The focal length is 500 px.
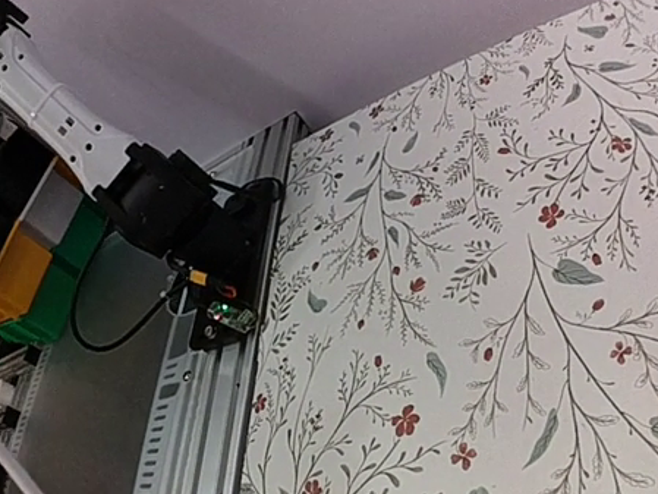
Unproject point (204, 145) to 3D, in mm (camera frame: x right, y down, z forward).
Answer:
(-171, -141, 668)

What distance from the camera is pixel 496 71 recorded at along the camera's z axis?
43.2 centimetres

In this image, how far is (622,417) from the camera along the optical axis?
21.3 cm

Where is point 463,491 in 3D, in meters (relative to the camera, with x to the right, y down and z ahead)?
(0.074, 0.131, 0.241)

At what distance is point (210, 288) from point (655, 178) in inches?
14.15

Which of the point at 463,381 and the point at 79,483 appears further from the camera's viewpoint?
the point at 79,483

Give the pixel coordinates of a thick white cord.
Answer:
(3, 455)

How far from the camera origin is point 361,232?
41.4 cm

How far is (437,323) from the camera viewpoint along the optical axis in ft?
1.045

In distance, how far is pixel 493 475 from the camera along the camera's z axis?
23.7 cm

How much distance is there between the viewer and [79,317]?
2.223 ft

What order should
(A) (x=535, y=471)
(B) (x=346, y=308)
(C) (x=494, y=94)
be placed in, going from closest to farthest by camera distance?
(A) (x=535, y=471) → (B) (x=346, y=308) → (C) (x=494, y=94)

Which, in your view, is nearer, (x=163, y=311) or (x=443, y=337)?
(x=443, y=337)

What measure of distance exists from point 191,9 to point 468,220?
39.4 centimetres

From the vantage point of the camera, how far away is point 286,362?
1.238ft

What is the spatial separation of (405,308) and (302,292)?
10.4 centimetres

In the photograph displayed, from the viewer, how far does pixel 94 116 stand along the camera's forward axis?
1.267 feet

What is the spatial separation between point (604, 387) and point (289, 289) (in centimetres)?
27.0
